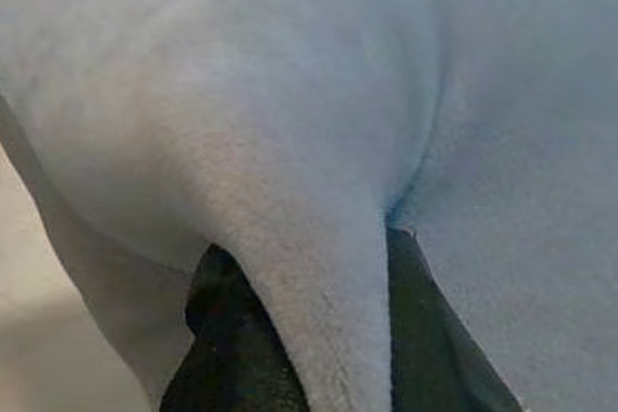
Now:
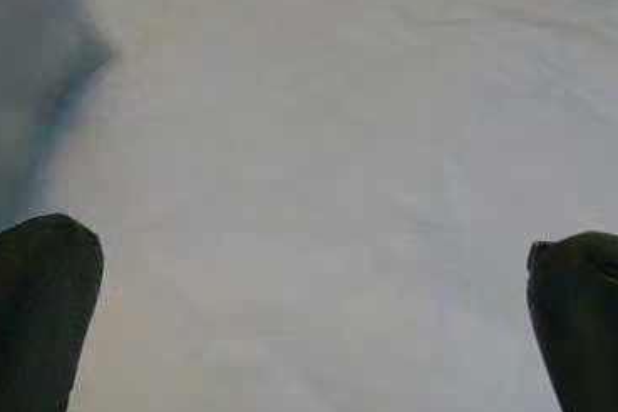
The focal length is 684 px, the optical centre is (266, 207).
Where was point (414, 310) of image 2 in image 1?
out of view
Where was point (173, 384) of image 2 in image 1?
out of view
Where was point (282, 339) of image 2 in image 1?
out of view
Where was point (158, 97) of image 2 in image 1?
hidden
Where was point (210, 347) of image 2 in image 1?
out of view
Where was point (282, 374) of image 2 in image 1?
out of view
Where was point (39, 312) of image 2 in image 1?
on the gripper
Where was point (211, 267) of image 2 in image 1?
out of view
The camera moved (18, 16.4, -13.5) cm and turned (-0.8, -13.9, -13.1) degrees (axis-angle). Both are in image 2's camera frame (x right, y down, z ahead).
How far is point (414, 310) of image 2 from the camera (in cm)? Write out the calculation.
Same point in image 1: out of view, so can't triangulate
Estimated depth: about 33.4 cm
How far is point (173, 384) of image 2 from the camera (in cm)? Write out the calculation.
Same point in image 1: out of view, so can't triangulate
Estimated depth: about 29.9 cm
